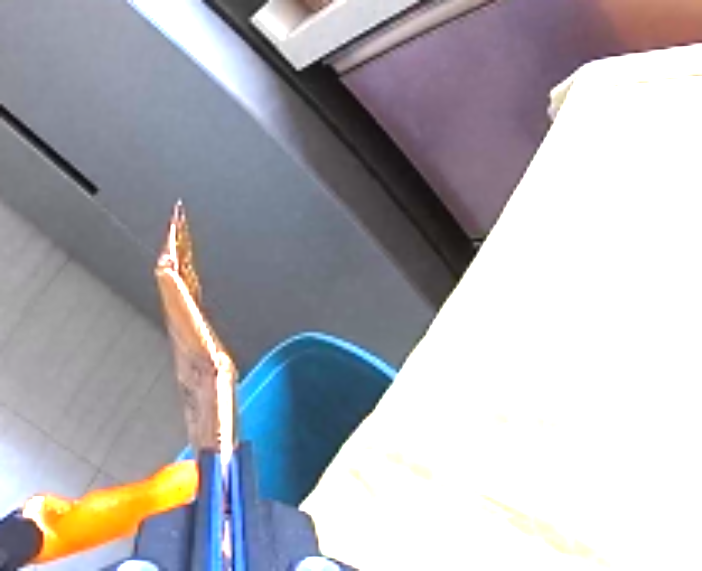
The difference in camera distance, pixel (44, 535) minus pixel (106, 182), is -0.71 m.
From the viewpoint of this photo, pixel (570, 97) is 0.30 m away.
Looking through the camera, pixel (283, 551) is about 0.08 m away.
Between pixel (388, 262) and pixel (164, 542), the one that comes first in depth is pixel (164, 542).
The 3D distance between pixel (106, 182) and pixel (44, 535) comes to 0.82 m.
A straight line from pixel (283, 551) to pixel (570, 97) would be 0.31 m long.
